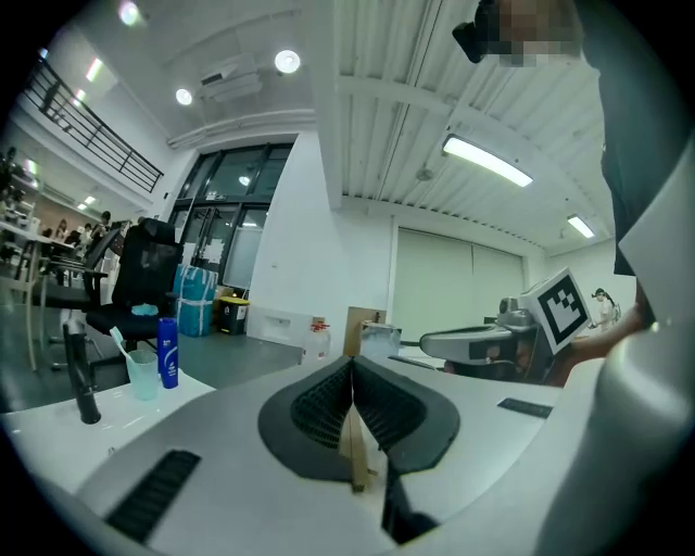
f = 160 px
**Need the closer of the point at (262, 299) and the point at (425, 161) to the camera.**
The point at (425, 161)

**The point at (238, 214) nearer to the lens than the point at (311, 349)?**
No

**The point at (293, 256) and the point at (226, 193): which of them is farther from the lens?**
The point at (226, 193)

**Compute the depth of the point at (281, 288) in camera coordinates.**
8.1 ft

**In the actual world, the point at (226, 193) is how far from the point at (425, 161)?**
13.1 ft

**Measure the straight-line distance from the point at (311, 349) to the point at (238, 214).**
10.0 ft

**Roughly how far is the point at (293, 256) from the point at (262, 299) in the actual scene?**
2.8 ft

